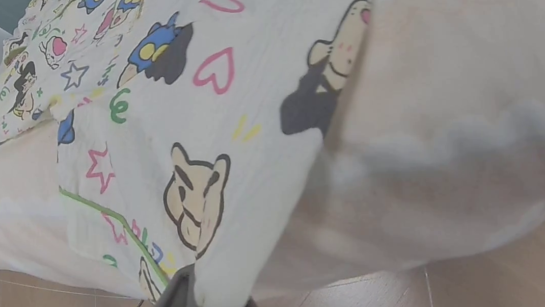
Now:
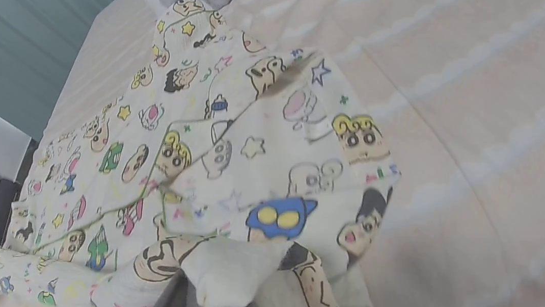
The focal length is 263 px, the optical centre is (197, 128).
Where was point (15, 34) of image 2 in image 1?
out of view
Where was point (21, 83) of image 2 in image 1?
out of view
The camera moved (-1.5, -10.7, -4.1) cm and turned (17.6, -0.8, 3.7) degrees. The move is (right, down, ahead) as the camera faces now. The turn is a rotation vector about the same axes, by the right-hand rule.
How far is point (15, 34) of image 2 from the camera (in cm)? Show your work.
In image 1: out of view, so can't triangulate
Estimated depth ≈ 153.1 cm
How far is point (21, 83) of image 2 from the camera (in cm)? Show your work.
In image 1: out of view, so can't triangulate
Estimated depth ≈ 178.9 cm
